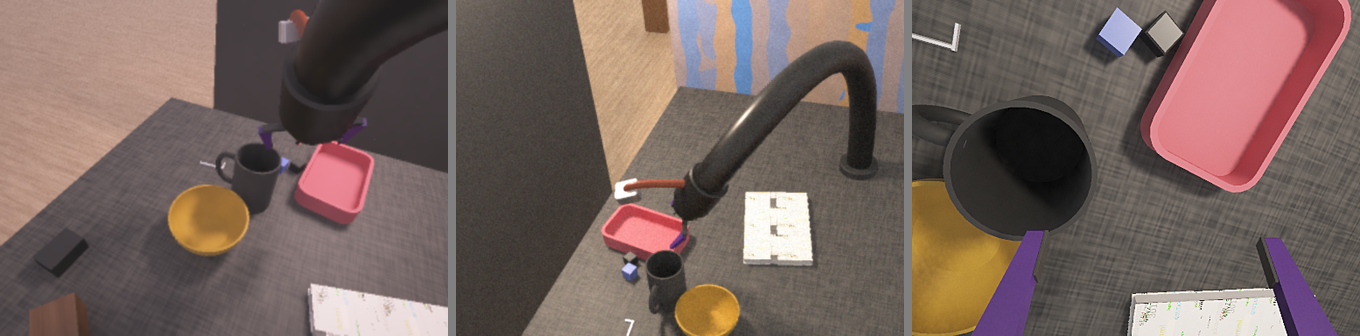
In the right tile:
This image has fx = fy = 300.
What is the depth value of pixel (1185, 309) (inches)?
11.8in
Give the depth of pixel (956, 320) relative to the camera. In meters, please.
0.232m
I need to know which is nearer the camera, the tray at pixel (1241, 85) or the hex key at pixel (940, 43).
the hex key
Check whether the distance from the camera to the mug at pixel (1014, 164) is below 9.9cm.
nope
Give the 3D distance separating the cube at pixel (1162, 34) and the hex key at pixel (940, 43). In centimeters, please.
15.6cm
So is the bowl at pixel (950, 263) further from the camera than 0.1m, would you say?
yep
